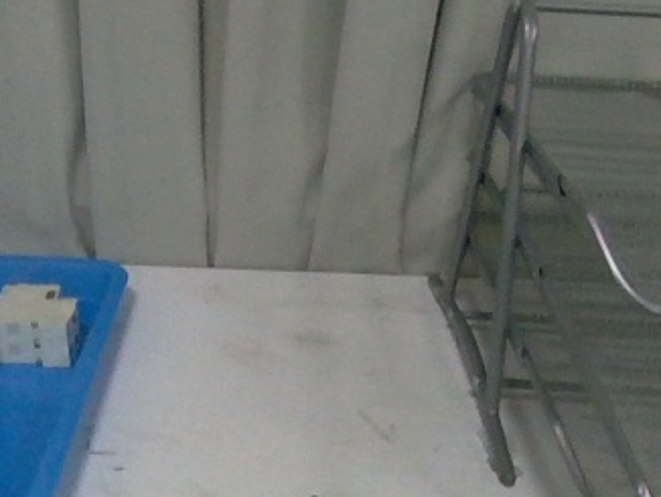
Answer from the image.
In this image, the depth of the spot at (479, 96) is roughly 66.6cm.
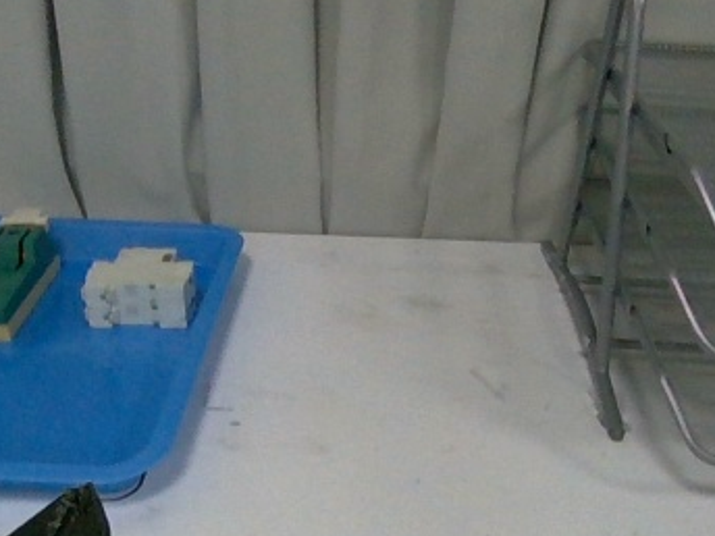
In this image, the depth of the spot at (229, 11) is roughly 66.0cm.
